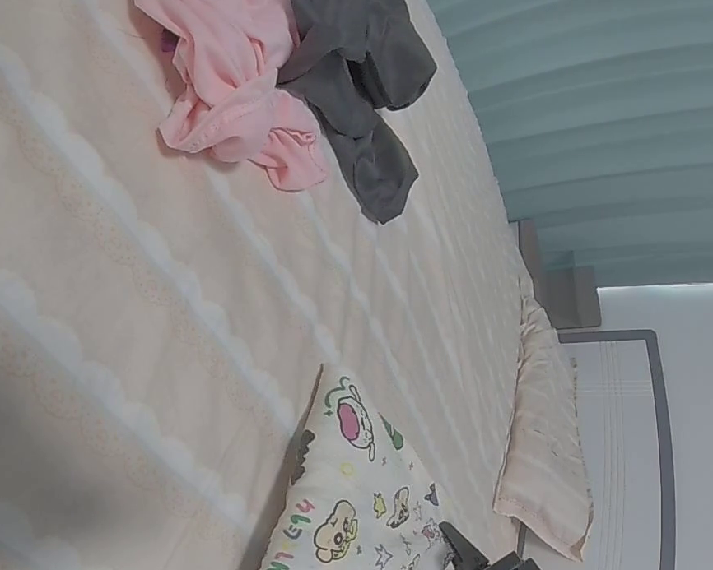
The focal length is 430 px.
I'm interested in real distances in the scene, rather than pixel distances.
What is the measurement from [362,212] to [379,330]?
11.7cm

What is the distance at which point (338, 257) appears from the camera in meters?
0.383

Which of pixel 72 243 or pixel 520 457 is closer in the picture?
pixel 72 243

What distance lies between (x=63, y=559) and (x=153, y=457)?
0.067m

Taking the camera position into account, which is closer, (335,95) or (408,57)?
(335,95)

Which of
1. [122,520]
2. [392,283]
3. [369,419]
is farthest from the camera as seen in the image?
[392,283]

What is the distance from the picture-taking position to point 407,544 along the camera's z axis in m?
0.340

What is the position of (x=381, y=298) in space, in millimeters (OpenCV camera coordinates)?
(25, 14, 445)

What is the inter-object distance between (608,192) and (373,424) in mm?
1676

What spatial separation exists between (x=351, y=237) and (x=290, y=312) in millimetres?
131

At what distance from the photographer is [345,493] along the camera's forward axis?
26.2 cm

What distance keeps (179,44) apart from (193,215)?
10.4cm

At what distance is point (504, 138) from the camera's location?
1.601 m

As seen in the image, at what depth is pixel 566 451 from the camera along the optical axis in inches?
43.53

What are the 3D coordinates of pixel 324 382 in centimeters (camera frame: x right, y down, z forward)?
(-2.2, 6.8, 30.3)

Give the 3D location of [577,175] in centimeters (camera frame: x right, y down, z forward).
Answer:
(82.5, -43.5, 161.6)

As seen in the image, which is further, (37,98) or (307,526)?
(307,526)

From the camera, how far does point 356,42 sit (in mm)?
311

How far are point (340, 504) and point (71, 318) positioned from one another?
198mm

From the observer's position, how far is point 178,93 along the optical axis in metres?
0.255

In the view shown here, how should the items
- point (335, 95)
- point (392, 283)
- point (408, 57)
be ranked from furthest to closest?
point (392, 283)
point (408, 57)
point (335, 95)

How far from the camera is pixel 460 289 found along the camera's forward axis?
2.373ft

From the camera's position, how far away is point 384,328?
0.440 metres
